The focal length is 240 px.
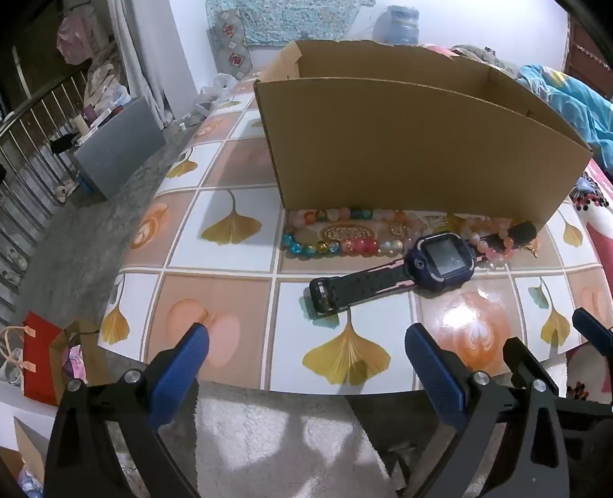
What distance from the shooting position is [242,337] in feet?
0.489

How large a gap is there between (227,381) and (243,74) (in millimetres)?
2141

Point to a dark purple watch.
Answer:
(442, 259)

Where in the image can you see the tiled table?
(226,271)

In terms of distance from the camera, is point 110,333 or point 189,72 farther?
point 189,72

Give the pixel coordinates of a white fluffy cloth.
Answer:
(285,440)

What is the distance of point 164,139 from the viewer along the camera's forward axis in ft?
4.282

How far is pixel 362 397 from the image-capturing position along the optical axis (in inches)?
4.95

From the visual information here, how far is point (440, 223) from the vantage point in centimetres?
18.6

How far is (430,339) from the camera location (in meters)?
0.089

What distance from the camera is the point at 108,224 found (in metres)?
0.958

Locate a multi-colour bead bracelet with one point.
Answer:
(360,245)

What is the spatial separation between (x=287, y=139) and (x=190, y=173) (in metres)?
0.167

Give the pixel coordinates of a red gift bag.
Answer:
(37, 357)

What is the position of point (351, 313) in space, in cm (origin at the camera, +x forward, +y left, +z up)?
(15.2, -3.0, -4.2)

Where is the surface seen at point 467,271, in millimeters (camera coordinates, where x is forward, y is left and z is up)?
(146, -115, -15)

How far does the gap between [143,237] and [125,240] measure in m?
0.933

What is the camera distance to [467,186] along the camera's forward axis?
0.531 feet

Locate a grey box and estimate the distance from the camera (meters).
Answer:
[116, 149], 0.986 meters

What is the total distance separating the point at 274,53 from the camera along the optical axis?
154.5 centimetres

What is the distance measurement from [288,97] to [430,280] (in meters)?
0.146

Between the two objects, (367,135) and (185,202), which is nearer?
(367,135)

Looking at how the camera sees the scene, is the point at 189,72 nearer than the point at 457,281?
No
